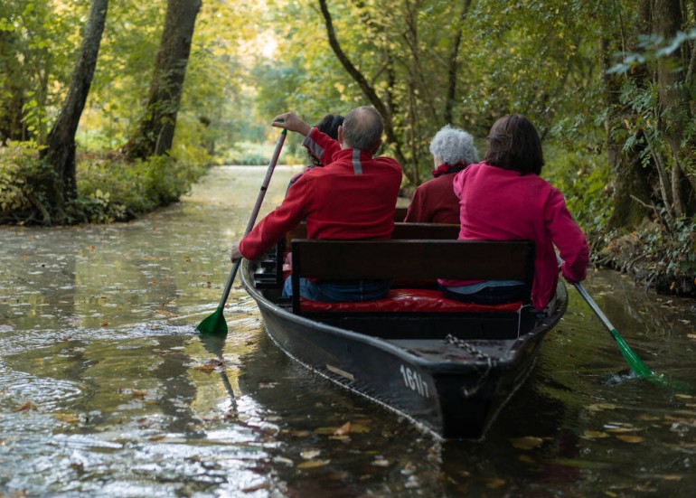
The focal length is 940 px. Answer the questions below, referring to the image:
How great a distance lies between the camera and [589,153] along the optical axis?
13.1 metres

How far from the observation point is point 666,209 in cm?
986

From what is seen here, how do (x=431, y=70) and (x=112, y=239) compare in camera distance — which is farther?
(x=431, y=70)

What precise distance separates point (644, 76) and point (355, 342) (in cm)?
709

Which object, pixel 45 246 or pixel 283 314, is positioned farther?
pixel 45 246

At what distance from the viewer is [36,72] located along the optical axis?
19344 mm

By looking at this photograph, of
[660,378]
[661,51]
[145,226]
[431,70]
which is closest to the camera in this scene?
[661,51]

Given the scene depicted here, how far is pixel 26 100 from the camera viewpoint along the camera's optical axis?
20125 mm

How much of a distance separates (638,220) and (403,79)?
40.1 ft

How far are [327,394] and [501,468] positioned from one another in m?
1.56

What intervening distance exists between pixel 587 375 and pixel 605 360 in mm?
568

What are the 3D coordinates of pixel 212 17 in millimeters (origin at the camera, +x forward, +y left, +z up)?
(27734, 4006, 6860)

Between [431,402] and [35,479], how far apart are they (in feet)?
6.25

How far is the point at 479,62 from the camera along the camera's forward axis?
1464 cm

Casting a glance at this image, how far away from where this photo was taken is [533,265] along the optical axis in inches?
227

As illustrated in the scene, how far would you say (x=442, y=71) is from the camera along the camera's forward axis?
22.1 m

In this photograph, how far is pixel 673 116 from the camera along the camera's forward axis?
8.78 meters

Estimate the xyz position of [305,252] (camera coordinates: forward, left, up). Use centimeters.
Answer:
(570, 26, -2)

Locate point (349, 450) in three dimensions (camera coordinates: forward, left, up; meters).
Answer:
(4.71, -0.01, -1.02)

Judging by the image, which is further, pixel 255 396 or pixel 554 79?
pixel 554 79

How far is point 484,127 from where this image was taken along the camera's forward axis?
70.4ft

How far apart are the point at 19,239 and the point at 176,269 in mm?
3674

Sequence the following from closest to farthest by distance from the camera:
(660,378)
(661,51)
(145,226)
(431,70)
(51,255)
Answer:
1. (661,51)
2. (660,378)
3. (51,255)
4. (145,226)
5. (431,70)
